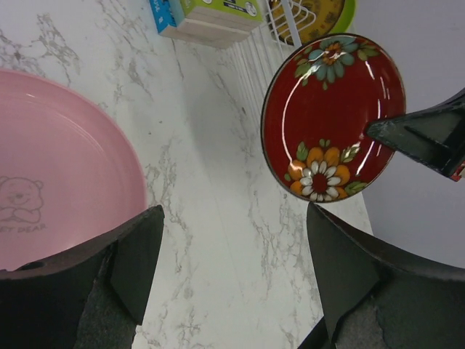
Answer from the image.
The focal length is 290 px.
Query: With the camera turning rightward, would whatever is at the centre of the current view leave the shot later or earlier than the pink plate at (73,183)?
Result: Later
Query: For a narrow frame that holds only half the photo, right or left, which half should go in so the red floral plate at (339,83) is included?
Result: Right
